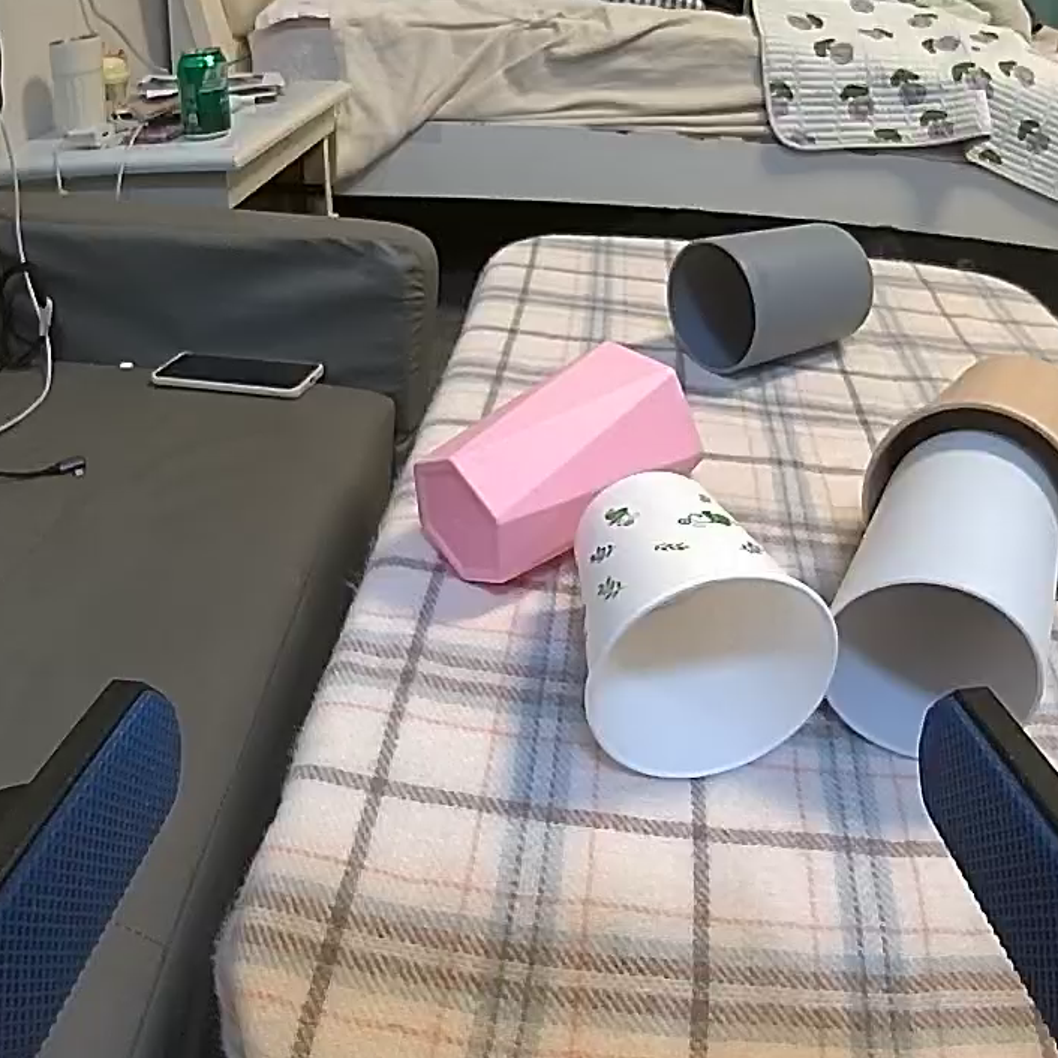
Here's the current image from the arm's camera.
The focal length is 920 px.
- Seen from the camera, does reaching the grey cup seen at (750, 295) from its left put the hand between the phone and the grey cup seen at (750, 295)?
= yes
- After the wrist spins the camera half a turn around its viewing axis, where would the phone be relative to the grey cup seen at (750, 295): right or left?
= right
- Which of the pink cup seen at (501, 492) or the phone would a ball rolled straight from the camera at constant speed hit first, if aimed at each in turn?
= the pink cup
- Ranking the objects by how close they appear to the image's bottom edge, closest first, does the pink cup seen at (501, 492) rank above the grey cup seen at (750, 295)?
= yes
